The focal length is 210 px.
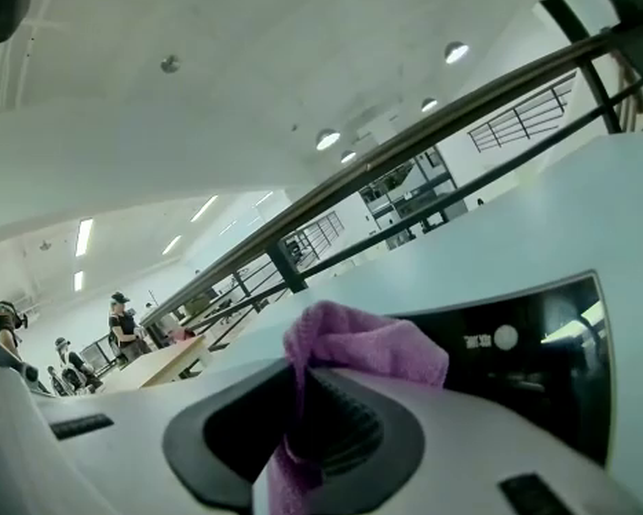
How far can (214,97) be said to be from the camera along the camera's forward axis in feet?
7.508

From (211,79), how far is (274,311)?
3.216 meters

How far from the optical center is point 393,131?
529.2cm

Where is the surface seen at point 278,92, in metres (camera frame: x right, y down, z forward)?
(-0.680, -2.887, 2.995)

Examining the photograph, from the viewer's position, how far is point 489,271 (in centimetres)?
23.8

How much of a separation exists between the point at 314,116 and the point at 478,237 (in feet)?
15.998

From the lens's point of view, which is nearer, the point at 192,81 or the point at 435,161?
the point at 192,81

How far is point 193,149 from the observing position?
8.263 feet

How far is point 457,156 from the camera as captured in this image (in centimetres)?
545.1

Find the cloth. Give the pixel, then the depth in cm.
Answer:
[362, 342], 10.8 cm

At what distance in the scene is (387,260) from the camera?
0.501 meters

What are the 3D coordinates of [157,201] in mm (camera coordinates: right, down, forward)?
(-2157, -748, 2201)

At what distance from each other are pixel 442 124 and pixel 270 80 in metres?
3.496

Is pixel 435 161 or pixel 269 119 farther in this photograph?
pixel 435 161

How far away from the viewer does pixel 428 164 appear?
6171mm

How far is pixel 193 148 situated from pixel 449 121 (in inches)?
129.22

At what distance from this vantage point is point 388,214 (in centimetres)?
673.6

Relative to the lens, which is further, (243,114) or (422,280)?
(243,114)
